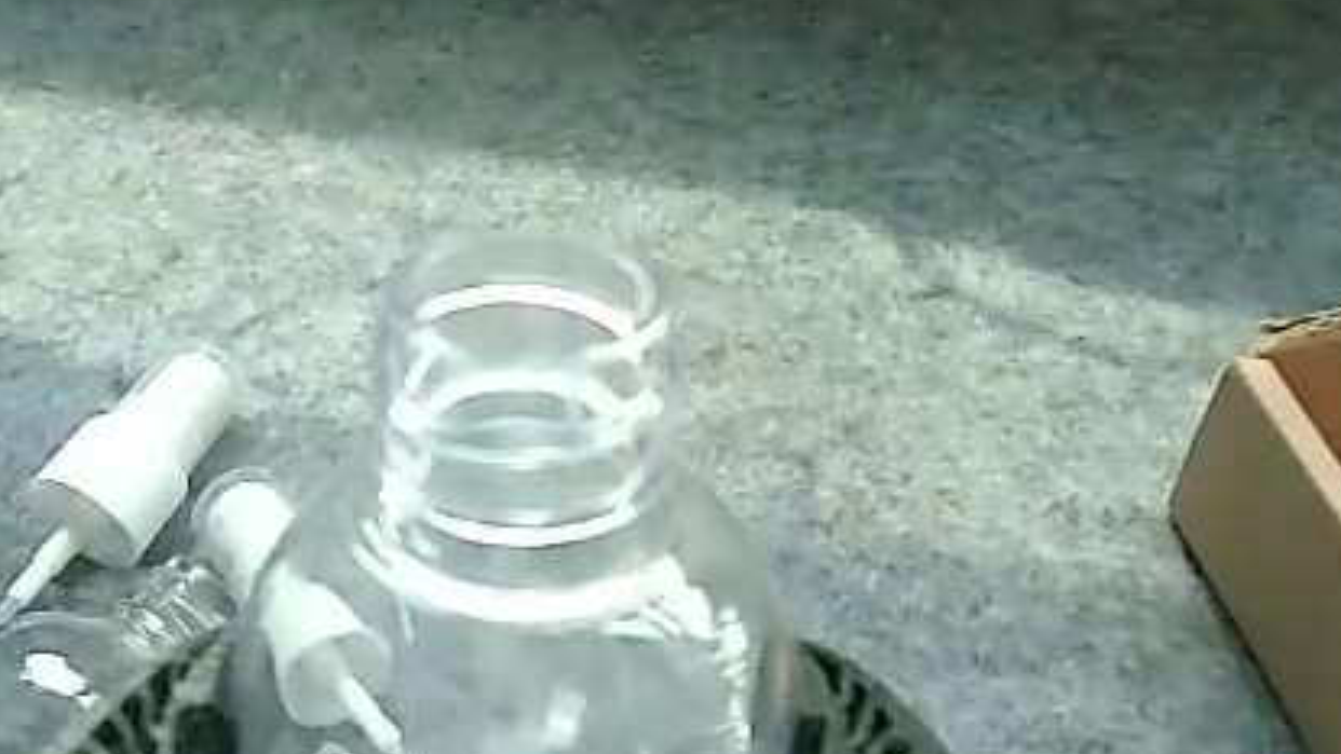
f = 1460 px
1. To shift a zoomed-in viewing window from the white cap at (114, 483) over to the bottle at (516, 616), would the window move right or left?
right
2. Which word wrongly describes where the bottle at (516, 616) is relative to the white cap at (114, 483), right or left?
left
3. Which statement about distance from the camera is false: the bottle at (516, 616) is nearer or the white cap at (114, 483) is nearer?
the white cap is nearer
